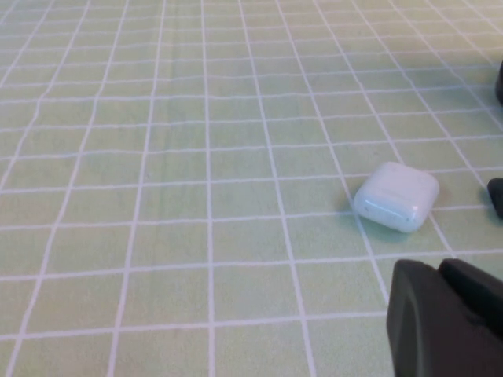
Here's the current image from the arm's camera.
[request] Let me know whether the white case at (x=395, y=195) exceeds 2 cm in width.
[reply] yes
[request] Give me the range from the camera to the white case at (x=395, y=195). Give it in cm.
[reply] 29.7 cm, roughly.
